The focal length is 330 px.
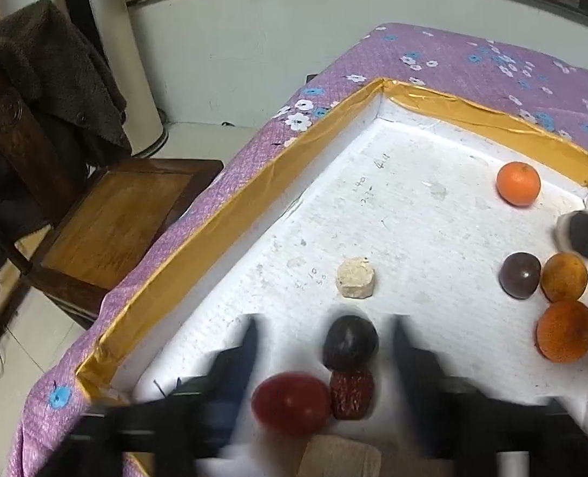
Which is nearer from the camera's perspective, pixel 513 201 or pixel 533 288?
pixel 533 288

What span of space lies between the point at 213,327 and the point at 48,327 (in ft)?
4.315

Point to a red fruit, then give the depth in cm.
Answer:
(291, 403), 11.5 cm

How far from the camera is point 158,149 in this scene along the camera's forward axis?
1.725 m

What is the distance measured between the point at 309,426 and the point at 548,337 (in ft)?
0.397

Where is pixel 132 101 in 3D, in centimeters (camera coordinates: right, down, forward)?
(-84.6, -69.5, 147.0)

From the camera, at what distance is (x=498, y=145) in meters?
0.232

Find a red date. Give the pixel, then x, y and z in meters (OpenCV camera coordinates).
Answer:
(352,394), at (0.023, 0.065, 0.127)

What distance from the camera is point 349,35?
3.722ft

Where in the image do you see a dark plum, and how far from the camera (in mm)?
[349,342], 133 mm

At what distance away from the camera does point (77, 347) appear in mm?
162

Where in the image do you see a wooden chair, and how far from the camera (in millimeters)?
[113, 217], 666 millimeters

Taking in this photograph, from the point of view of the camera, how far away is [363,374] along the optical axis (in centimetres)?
13.2

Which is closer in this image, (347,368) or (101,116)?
(347,368)

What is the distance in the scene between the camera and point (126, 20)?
1.222 metres

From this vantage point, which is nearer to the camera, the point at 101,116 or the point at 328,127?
the point at 328,127

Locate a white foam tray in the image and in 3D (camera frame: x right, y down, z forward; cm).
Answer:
[437, 244], at (8.6, 0.4, 18.8)

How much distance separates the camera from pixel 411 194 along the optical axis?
21.7 centimetres

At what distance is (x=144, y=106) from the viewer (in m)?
1.554

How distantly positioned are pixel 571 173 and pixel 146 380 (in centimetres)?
33.1

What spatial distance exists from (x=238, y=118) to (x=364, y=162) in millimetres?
1595

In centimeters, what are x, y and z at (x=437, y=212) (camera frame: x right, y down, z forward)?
(9.4, -1.7, 20.5)

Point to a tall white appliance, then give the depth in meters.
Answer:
(97, 12), 1.037 meters
